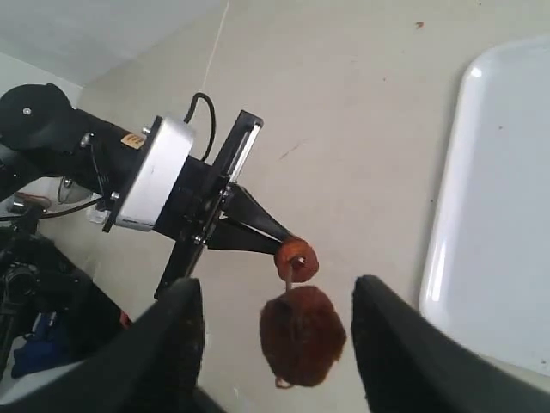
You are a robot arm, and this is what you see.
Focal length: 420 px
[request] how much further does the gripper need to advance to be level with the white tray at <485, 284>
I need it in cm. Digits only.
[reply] 19.2
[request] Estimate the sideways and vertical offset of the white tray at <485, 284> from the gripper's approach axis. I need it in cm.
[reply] right 17.1, down 11.7
